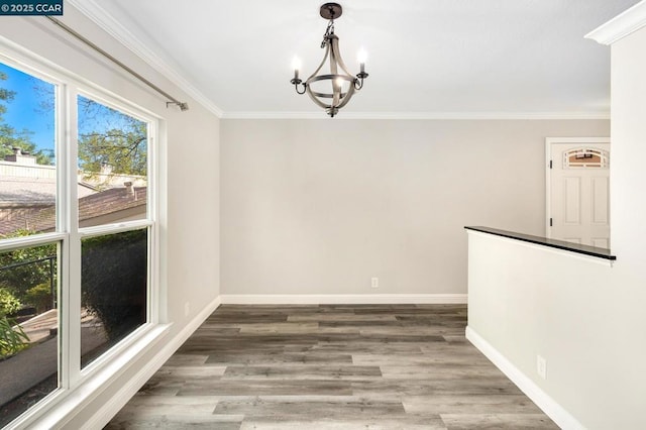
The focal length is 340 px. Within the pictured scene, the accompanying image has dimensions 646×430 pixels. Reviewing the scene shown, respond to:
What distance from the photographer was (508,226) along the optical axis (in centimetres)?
429

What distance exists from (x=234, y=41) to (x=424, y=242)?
10.4 ft

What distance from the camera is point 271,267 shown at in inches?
171

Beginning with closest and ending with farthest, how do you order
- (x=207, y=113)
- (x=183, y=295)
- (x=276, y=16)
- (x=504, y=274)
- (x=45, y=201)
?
(x=45, y=201)
(x=276, y=16)
(x=504, y=274)
(x=183, y=295)
(x=207, y=113)

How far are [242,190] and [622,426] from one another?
154 inches

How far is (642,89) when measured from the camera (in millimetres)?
1537

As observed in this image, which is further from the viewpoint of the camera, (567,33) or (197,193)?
(197,193)

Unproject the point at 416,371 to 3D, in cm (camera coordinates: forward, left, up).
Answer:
(262, -73, -122)

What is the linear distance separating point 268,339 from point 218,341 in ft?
1.56

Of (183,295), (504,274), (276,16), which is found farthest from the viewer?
(183,295)

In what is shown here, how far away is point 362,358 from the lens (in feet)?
9.32

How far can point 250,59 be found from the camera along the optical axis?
267 cm

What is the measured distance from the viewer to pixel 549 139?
4.25 meters

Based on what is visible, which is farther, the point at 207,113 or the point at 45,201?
the point at 207,113

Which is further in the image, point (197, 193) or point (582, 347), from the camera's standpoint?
point (197, 193)

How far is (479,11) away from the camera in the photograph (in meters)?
2.02

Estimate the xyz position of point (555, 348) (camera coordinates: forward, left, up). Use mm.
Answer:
(2068, -1435, -825)

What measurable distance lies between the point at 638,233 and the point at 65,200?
9.38 ft

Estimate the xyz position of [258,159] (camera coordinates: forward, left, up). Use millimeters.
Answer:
(4305, 823, 706)

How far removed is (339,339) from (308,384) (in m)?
0.83

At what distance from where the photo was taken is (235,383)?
8.07ft

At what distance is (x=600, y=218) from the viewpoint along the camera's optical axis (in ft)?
13.8

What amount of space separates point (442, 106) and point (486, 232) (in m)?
1.78
